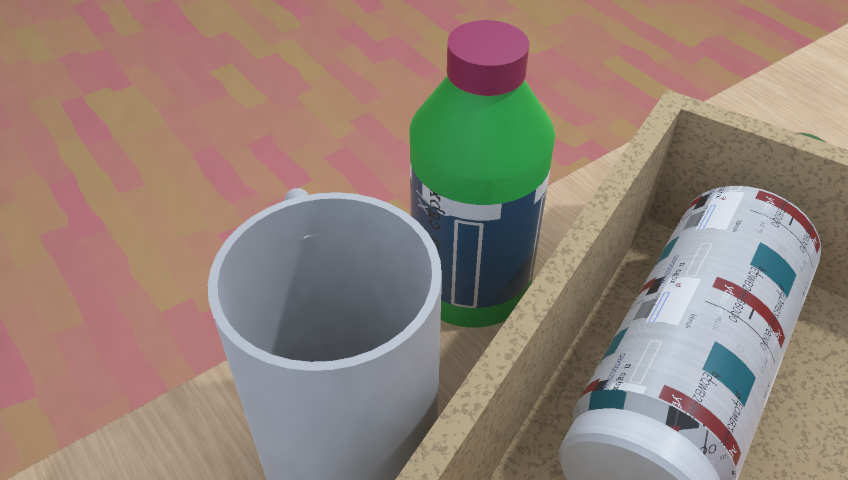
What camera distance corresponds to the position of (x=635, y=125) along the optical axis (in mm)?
1429

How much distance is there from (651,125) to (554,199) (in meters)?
0.09

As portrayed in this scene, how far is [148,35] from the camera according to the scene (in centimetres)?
163.2

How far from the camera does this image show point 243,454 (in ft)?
1.04

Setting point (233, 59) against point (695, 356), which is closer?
point (695, 356)

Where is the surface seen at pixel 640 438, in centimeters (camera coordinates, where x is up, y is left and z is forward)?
(-6.6, -7.2, 25.5)

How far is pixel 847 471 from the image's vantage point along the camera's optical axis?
31.0 centimetres

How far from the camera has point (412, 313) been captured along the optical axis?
29.3 centimetres

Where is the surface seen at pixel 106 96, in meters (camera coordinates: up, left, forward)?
(0.276, 0.611, 1.487)

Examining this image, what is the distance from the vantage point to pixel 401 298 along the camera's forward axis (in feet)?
0.96

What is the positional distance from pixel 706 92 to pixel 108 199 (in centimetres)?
111.7

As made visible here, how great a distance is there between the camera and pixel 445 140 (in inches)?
11.57

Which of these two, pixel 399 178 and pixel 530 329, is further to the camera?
pixel 399 178

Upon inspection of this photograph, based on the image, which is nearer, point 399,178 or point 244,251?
point 244,251

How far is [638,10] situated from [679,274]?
5.035 ft

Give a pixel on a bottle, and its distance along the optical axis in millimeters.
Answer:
(482, 173), 292 millimeters

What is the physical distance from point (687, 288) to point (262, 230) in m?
0.16

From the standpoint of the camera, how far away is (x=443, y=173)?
0.975ft
